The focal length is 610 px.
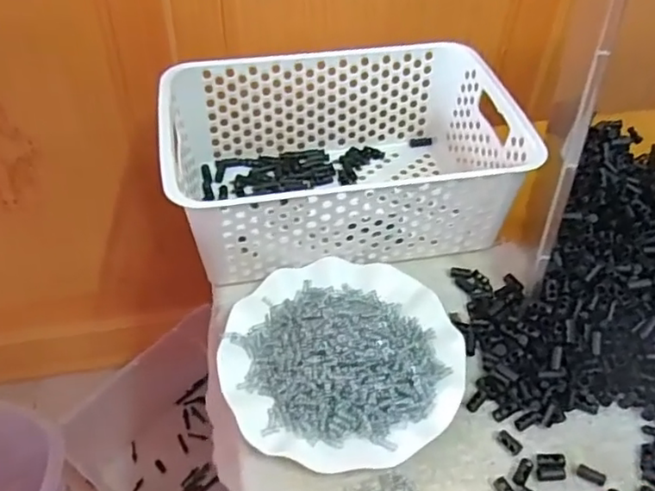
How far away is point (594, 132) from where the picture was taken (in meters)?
0.539

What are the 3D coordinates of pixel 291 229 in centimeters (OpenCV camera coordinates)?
(-2.9, -1.3, 50.0)

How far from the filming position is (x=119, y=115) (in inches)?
27.55

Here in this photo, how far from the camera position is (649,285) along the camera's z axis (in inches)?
18.57

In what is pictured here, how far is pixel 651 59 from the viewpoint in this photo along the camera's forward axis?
2.740 feet

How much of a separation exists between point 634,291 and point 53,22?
583 millimetres

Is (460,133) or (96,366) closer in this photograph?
(460,133)

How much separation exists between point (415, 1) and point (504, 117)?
0.668ft

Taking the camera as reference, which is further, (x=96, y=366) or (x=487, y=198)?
(x=96, y=366)

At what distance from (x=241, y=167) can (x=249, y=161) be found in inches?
0.51

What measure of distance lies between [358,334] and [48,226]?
1.776 ft

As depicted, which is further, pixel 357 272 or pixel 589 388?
pixel 357 272

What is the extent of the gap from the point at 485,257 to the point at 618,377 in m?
0.157

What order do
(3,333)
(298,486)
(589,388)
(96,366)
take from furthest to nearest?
(96,366), (3,333), (589,388), (298,486)

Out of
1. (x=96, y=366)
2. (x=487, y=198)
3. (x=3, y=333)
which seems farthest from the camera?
(x=96, y=366)

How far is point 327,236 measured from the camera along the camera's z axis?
0.517 metres

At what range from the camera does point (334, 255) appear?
1.751 feet

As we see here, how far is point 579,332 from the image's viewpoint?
0.471m

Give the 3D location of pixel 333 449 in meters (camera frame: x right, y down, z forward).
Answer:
(0.004, 0.141, 0.424)

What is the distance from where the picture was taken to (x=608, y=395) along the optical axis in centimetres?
46.2

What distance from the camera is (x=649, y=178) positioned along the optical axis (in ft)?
1.823

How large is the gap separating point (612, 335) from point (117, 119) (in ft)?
1.837

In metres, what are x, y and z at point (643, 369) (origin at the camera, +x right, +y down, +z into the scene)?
(0.238, 0.093, 0.460)
